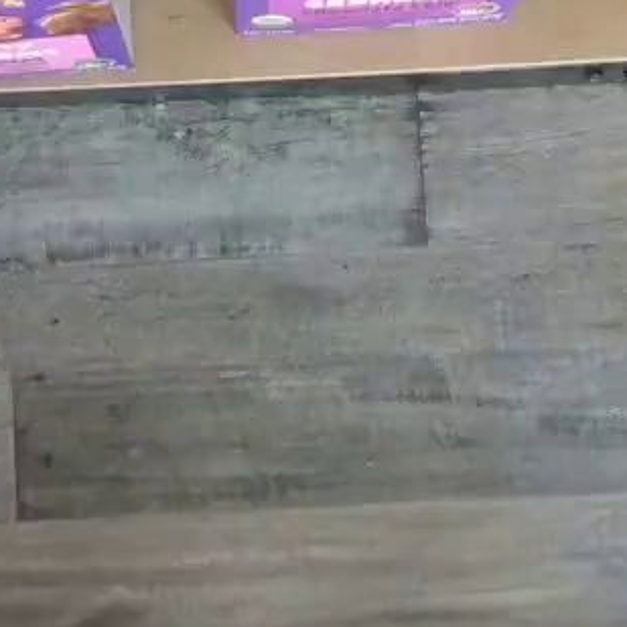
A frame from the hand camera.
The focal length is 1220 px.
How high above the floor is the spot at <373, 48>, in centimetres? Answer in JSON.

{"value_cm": 6.8}

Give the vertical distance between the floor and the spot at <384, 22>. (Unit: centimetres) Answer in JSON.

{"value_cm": 8.6}

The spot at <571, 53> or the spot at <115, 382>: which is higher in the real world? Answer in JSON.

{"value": "spot at <571, 53>"}

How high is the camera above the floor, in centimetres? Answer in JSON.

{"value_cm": 69.3}

